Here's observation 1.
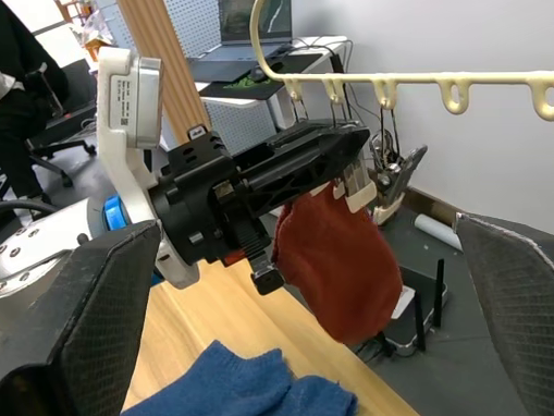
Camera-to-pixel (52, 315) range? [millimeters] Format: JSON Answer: {"value_mm": 65}
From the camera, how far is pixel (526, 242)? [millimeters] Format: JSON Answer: {"value_mm": 80}
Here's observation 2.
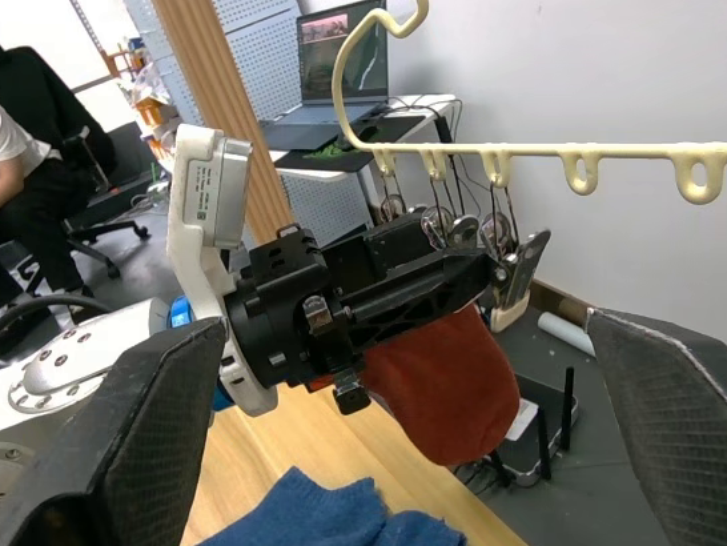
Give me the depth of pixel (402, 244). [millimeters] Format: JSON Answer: {"value_mm": 236}
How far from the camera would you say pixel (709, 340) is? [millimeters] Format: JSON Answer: {"value_mm": 78}
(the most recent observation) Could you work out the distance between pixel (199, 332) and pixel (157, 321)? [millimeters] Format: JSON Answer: {"value_mm": 137}
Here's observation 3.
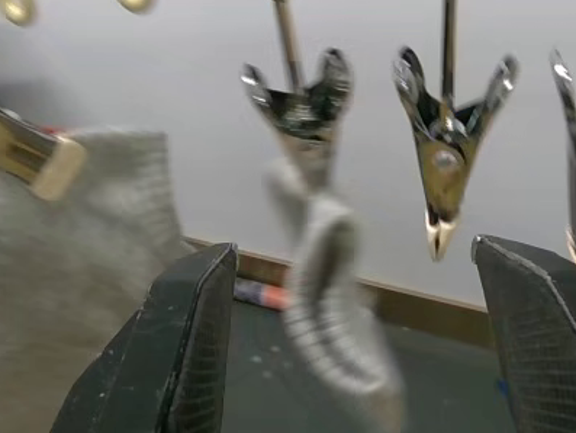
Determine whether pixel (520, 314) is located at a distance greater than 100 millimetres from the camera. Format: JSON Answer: {"value": false}
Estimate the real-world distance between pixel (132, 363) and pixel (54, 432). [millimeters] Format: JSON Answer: {"value_mm": 11}
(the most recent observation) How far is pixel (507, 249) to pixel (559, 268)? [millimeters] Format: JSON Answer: {"value_mm": 14}
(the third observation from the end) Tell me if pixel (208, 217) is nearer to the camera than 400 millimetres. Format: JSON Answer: {"value": true}
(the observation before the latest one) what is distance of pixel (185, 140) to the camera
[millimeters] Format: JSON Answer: {"value_mm": 183}
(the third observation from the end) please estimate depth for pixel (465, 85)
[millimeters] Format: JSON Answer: {"value_mm": 171}
